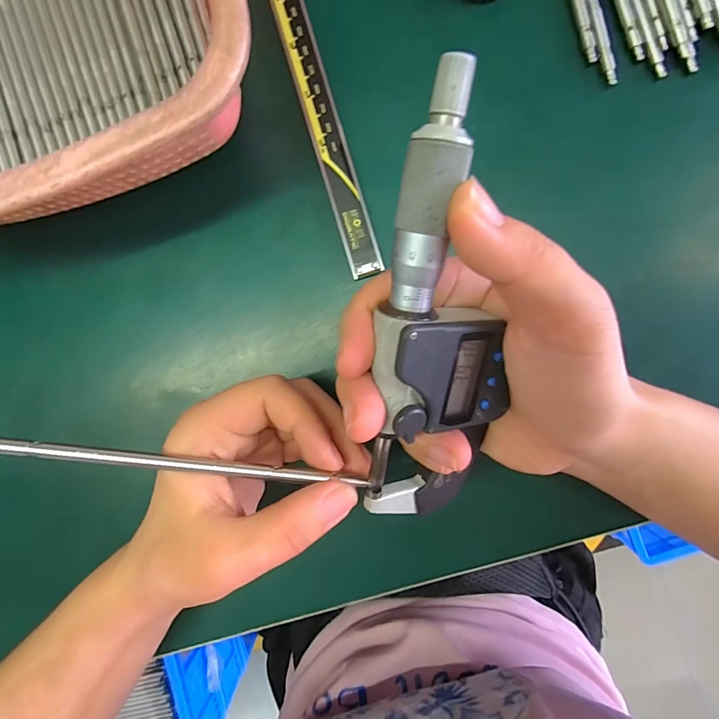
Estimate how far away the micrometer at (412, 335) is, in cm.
14.1
